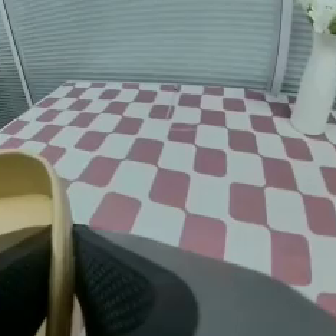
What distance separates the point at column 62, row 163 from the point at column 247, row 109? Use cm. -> roughly 52.1 cm
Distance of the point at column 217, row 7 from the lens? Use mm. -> Estimated at 594 mm.
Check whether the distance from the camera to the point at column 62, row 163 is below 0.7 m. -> yep
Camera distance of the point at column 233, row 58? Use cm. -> The point at column 233, row 58 sits about 69.9 cm away.
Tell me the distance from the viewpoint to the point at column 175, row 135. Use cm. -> Close to 53.5 cm.
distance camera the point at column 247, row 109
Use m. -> That's 0.638 m.
